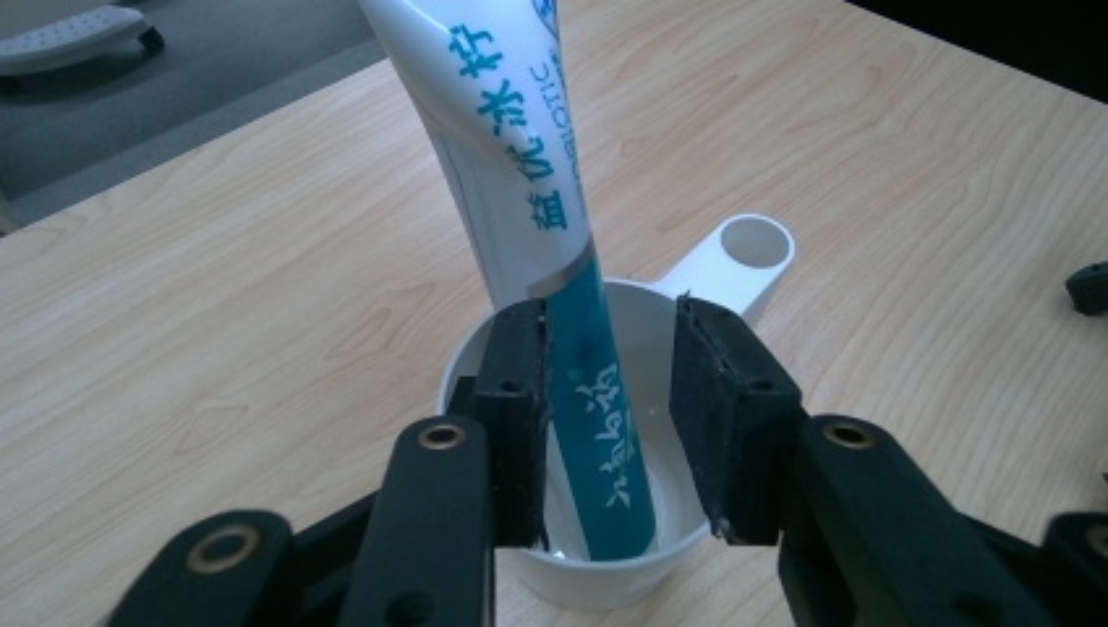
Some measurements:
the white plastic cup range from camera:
6.6 in
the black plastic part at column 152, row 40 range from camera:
58.8 in
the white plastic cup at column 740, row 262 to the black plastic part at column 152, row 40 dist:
73.8 in
